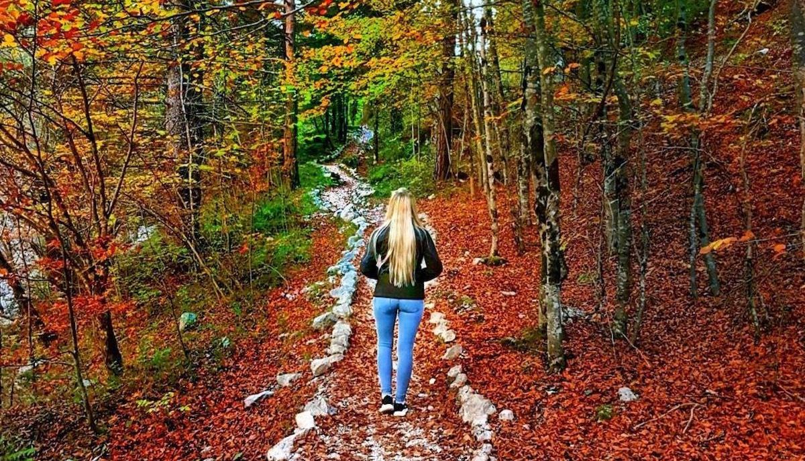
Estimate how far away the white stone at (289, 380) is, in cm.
596.9
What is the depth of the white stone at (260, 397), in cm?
569.1
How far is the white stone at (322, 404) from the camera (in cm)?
495.9
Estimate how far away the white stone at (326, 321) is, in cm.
737.5
